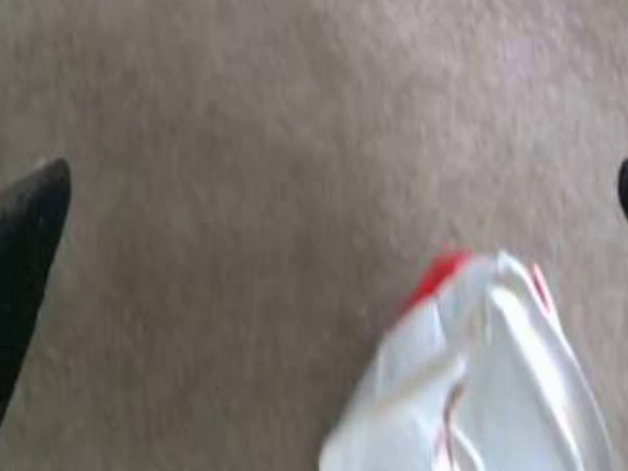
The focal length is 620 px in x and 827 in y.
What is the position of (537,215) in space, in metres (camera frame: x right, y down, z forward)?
(0.099, -0.007, 0.278)

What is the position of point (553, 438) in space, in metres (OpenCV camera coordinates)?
(0.060, 0.038, 0.162)

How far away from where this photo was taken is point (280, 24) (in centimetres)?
27.1

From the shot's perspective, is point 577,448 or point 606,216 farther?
point 606,216

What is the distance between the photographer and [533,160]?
29.0 cm

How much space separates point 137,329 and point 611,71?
26.5 centimetres

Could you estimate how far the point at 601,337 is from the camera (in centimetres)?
26.3

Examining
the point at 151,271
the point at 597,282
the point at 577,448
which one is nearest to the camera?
the point at 577,448

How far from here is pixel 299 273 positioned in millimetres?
230

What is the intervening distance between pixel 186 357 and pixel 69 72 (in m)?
0.095

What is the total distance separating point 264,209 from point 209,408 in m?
0.061

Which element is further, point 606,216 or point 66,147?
point 606,216

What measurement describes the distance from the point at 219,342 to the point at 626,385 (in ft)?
0.544

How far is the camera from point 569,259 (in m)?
0.274

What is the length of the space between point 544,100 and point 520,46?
0.025 m

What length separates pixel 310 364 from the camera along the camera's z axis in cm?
21.9

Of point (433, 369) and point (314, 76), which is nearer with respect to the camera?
point (433, 369)

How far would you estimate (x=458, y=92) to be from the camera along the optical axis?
0.954ft

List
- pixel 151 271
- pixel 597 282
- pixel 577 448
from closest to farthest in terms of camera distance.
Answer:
pixel 577 448 < pixel 151 271 < pixel 597 282

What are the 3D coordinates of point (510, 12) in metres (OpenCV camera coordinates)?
(0.103, -0.089, 0.324)

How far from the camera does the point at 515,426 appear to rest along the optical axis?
167mm

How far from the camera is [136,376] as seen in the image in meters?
0.197

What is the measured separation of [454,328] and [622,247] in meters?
0.151
